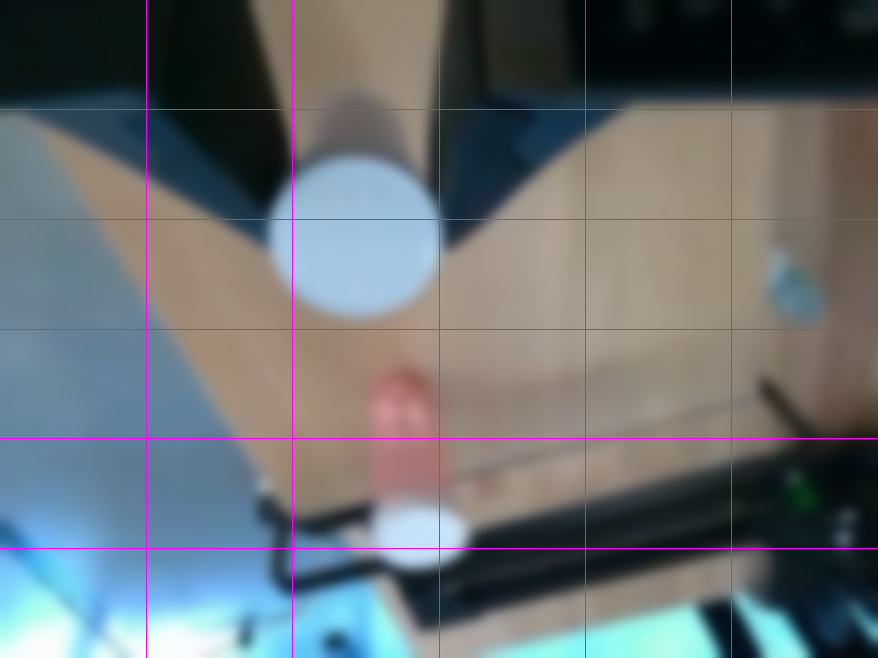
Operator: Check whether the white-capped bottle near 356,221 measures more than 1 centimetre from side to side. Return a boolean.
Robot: true
